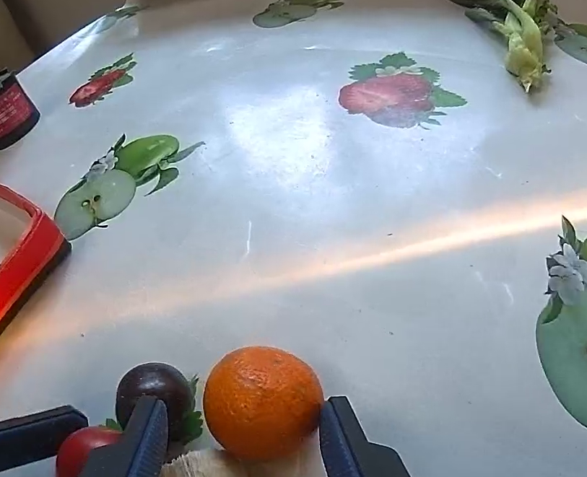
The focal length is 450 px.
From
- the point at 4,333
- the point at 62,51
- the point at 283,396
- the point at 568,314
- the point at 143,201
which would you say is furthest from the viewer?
the point at 62,51

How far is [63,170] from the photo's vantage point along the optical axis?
0.921 ft

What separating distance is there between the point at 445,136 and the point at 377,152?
0.038 meters

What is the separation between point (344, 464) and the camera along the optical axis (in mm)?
89

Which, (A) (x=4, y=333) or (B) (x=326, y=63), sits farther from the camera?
(B) (x=326, y=63)

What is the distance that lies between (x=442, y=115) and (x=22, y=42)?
201.9 centimetres

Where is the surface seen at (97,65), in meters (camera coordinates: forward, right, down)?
(0.413, -0.199, -0.190)

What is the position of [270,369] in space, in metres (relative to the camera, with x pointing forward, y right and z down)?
(0.118, -0.006, 0.036)

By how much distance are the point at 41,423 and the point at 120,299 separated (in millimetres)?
74

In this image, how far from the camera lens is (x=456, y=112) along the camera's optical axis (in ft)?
0.759

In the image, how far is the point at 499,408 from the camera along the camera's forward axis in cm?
12.7

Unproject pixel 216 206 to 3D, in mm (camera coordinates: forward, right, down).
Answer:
(216, -38, -16)

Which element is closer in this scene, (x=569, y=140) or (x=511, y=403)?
(x=511, y=403)

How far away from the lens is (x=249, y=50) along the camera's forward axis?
33.6 centimetres

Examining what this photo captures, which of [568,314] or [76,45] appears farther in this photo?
[76,45]

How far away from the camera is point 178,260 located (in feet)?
0.645

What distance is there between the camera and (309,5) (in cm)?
38.5

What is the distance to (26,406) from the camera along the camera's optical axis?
0.159m

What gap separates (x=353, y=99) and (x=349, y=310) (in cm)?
14.3

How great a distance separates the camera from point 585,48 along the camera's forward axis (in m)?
0.267

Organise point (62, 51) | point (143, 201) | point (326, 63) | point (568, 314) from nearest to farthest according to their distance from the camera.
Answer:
1. point (568, 314)
2. point (143, 201)
3. point (326, 63)
4. point (62, 51)

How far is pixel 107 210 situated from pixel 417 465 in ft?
0.668

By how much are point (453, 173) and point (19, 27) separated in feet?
7.352
